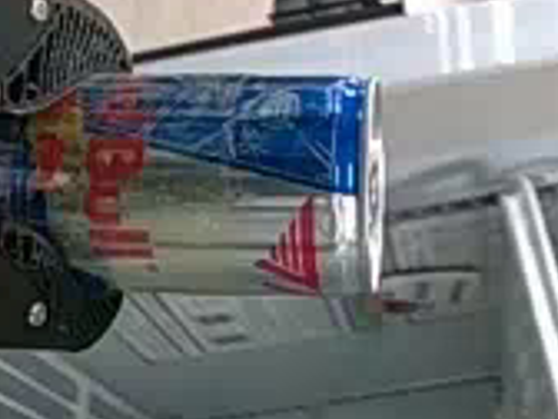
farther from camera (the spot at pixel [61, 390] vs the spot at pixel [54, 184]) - The spot at pixel [61, 390]
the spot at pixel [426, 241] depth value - 0.387 m
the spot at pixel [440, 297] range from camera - 0.435 m
